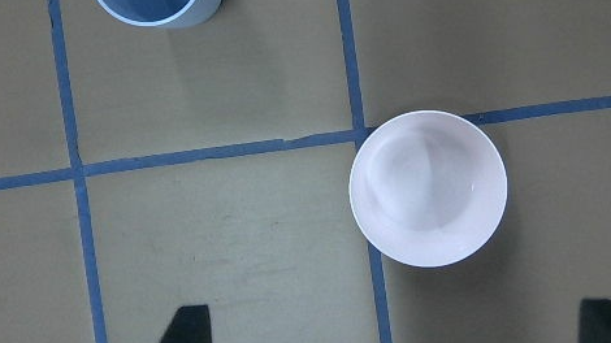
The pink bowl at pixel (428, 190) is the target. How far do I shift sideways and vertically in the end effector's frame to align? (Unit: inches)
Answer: Shift 2.2 in to the right and 2.2 in down.
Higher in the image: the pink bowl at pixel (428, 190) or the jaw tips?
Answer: The pink bowl at pixel (428, 190) is higher in the image.
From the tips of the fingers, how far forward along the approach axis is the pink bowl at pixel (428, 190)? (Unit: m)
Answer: 0.340 m from the fingertips.
